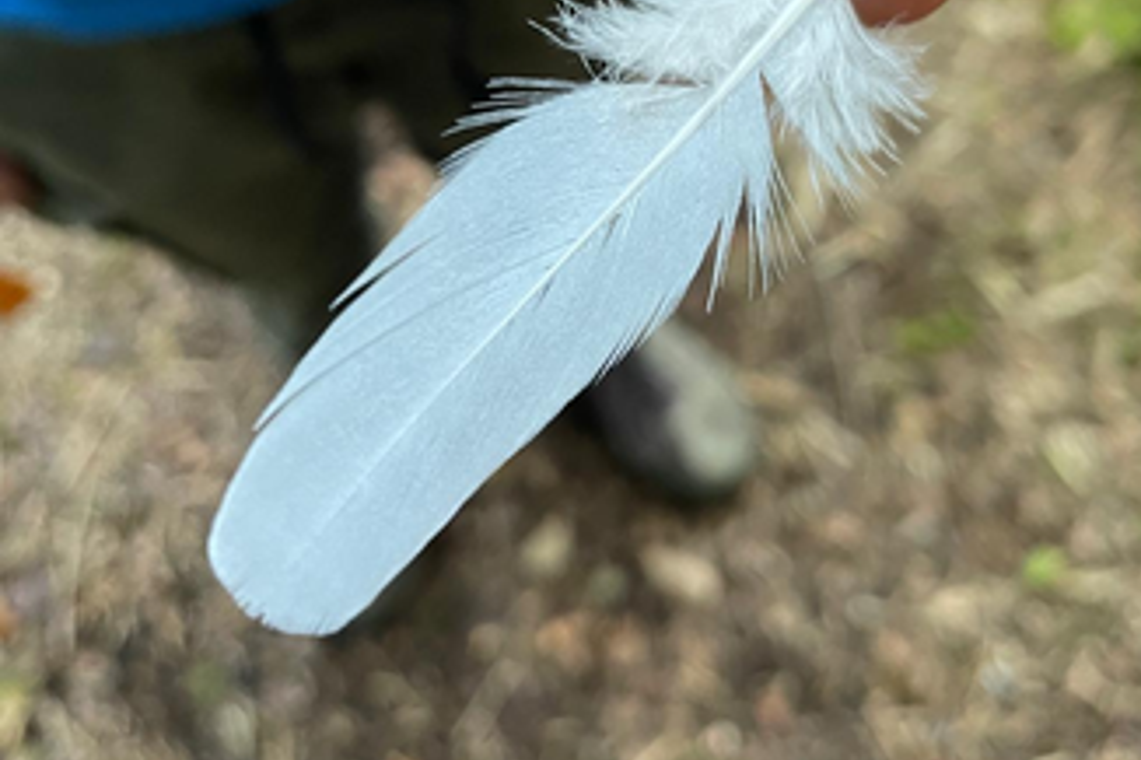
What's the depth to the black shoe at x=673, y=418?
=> 92.3 centimeters.
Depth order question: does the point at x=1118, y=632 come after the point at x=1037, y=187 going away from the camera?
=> No.
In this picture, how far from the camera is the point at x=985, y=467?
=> The camera is 94.7 centimeters from the point at x=985, y=467.
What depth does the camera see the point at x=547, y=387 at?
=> The camera is 50.6 centimeters from the point at x=547, y=387.
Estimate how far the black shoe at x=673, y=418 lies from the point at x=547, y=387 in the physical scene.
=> Around 42.3 centimeters.
